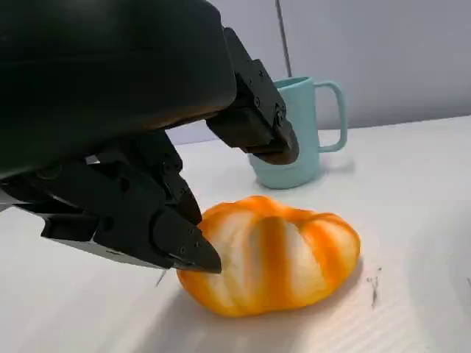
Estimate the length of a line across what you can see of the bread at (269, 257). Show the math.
Physical size ≈ 6.0 cm
Edge pixels: (256, 314), (283, 204)
Size in pixels = √((283 - 256)² + (314 - 204)²) = 113 px
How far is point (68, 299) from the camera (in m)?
0.215
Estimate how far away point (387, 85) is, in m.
0.414
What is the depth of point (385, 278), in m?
0.162
